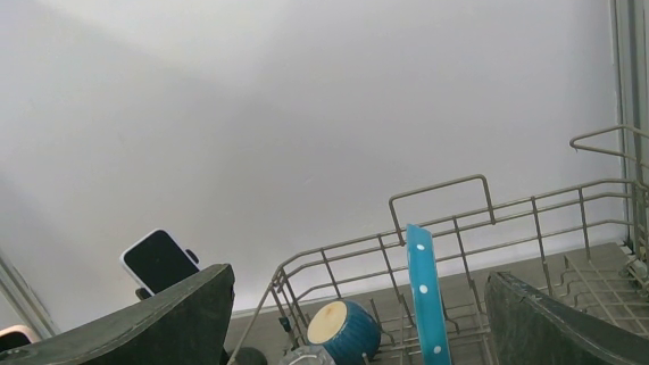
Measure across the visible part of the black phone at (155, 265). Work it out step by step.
Real size ≈ 7.1 cm
Edges: (138, 281), (179, 245)
Size in pixels = √((179 - 138)² + (281 - 245)²) = 55 px
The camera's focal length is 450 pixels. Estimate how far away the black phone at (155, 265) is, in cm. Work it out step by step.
Distance = focal length × real size / size in pixels = 450 × 7.1 / 55 = 58.1 cm
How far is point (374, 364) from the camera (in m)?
0.611
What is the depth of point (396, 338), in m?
0.656
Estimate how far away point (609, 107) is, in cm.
66.7
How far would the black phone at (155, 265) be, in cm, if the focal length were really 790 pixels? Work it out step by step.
Distance = focal length × real size / size in pixels = 790 × 7.1 / 55 = 102.0 cm
